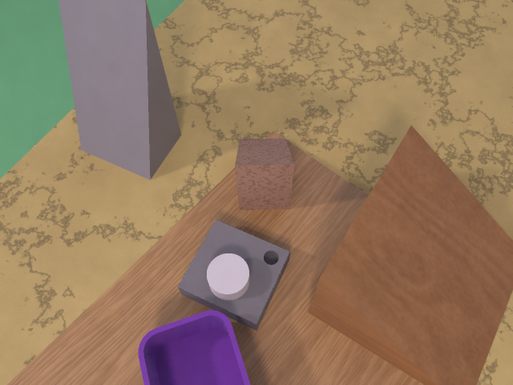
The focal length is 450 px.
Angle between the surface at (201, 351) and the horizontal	0°
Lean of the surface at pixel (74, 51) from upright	20°
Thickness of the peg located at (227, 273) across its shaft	0.03 meters
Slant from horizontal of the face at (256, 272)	0°
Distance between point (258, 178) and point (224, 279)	0.08 meters
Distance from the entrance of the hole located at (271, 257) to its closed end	0.01 meters
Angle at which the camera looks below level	61°
